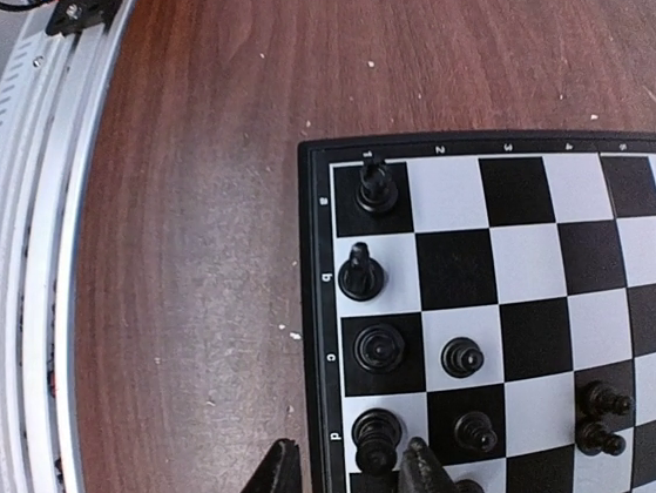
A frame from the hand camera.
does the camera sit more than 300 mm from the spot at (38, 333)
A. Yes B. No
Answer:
B
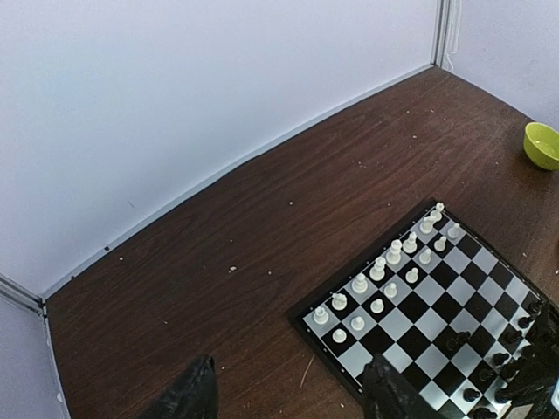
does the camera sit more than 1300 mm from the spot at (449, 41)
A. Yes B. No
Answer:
B
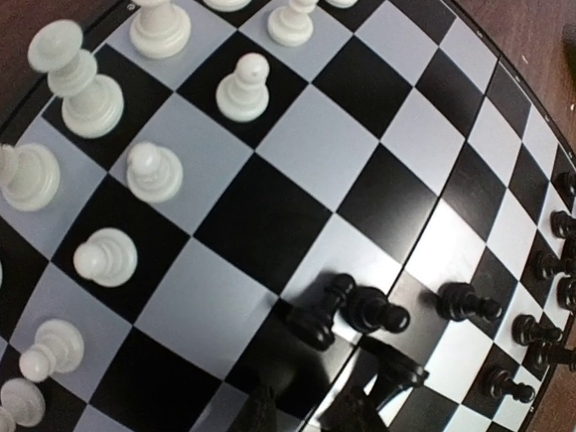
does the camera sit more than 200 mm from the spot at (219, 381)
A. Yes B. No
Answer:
B
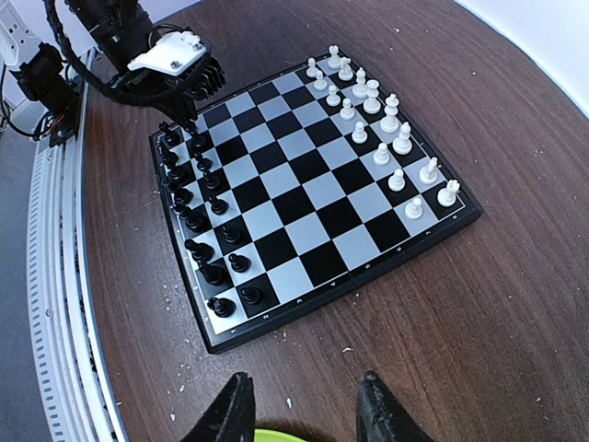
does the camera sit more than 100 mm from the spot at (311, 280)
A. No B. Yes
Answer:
B
